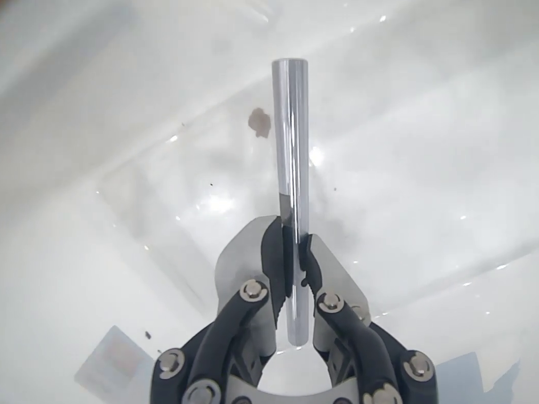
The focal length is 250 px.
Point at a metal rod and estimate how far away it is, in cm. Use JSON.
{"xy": [290, 72], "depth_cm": 9.4}
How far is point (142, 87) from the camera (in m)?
0.119
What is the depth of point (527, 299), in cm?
18.1
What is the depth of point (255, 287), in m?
0.092
